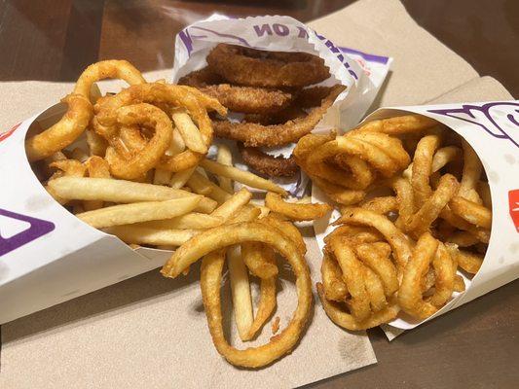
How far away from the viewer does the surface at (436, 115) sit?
About 421mm.
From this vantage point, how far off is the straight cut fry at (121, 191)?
About 374mm.
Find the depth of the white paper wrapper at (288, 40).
About 460mm.
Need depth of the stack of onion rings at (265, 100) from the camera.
About 449mm.
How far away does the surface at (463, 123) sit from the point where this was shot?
About 417mm.
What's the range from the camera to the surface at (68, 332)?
About 402mm.
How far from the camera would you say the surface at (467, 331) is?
About 426mm.
